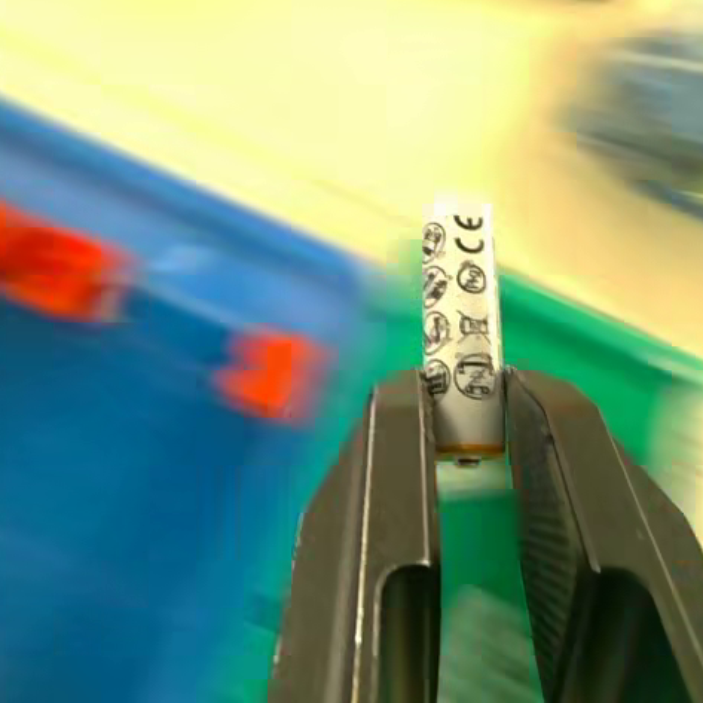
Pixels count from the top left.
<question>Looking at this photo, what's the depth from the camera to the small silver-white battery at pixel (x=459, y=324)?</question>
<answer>~100 millimeters</answer>
